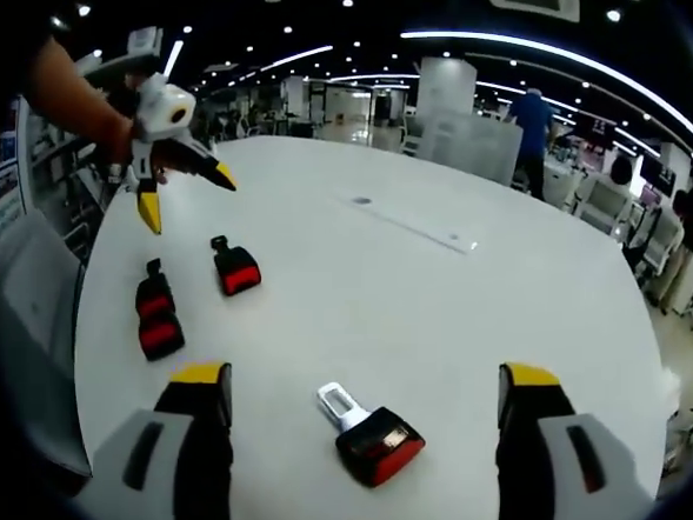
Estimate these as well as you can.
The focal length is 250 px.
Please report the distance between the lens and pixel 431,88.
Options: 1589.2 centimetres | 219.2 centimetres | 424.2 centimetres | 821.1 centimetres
424.2 centimetres

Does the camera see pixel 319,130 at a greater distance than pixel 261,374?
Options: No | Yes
Yes

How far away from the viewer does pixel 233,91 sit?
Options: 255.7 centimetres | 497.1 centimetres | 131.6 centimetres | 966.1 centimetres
497.1 centimetres

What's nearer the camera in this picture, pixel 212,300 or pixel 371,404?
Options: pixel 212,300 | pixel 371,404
pixel 371,404

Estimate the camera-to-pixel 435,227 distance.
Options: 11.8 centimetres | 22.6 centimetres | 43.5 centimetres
43.5 centimetres

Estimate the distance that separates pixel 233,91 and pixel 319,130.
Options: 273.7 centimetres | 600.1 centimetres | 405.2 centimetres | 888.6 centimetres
273.7 centimetres

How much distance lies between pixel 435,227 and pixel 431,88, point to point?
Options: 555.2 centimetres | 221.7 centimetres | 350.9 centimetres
555.2 centimetres

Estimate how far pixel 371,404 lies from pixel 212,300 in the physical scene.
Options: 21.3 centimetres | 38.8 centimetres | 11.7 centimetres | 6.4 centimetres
21.3 centimetres

